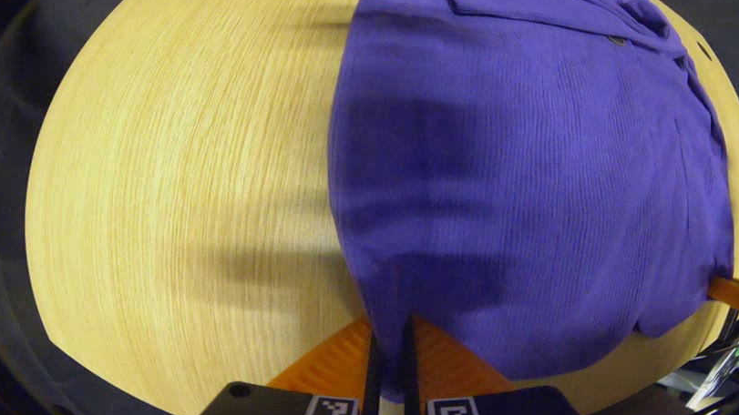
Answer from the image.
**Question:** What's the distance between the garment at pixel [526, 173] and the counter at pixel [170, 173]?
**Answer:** 0.216 m

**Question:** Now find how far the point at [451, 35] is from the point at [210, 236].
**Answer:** 0.208 m

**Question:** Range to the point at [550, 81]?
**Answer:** 0.151 m

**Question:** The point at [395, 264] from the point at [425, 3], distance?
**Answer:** 0.206 m

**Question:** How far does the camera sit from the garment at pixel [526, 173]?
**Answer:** 0.144 m

